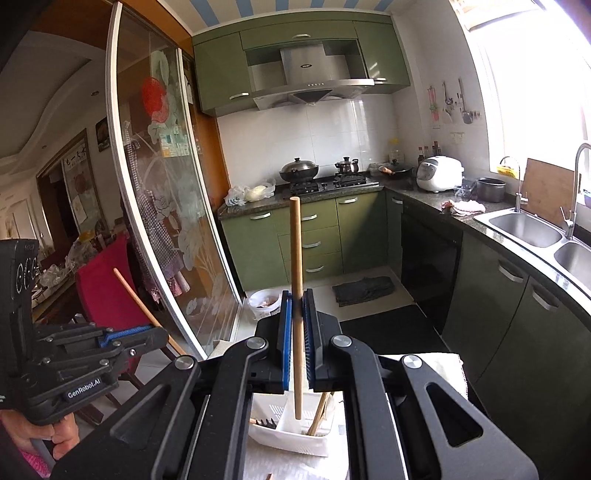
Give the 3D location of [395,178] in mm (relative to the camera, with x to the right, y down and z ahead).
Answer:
(808, -518, 1620)

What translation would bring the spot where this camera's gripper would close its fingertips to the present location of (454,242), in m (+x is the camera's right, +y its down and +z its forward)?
(0.729, -0.044, 0.717)

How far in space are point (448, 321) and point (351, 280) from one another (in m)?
0.996

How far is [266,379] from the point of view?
0.217 ft

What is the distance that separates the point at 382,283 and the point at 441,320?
2.311 feet

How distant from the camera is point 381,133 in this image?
74.69 inches

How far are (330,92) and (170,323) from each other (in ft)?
7.783

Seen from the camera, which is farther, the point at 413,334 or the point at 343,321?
the point at 343,321

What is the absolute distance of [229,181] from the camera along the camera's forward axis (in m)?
2.032

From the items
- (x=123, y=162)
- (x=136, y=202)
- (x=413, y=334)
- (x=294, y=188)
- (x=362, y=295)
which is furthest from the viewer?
(x=294, y=188)

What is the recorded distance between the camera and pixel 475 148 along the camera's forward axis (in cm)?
102.6

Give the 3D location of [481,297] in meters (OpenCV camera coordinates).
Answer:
(0.773, 0.220, 0.681)

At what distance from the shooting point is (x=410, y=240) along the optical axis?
1305 mm

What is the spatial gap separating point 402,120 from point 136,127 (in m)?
2.076

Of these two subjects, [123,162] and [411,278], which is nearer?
[123,162]

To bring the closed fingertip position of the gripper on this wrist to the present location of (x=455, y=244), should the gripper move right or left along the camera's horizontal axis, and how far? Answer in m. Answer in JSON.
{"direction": "right", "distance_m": 0.731}

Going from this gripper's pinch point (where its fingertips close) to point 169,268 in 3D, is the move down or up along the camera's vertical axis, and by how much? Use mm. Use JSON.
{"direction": "down", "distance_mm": 76}

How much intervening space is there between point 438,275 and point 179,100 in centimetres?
187.1

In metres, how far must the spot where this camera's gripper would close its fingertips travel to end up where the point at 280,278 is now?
1.755

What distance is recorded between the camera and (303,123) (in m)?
1.860

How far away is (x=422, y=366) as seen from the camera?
60 millimetres

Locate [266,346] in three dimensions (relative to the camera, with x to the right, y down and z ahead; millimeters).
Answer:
(-10, 38, 79)

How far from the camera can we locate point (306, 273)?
1.844 m

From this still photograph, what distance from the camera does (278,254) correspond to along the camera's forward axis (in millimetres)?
1760

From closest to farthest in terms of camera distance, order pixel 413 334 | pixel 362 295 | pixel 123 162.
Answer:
pixel 123 162, pixel 413 334, pixel 362 295

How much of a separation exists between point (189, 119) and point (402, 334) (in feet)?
6.443

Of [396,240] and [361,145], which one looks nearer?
[396,240]
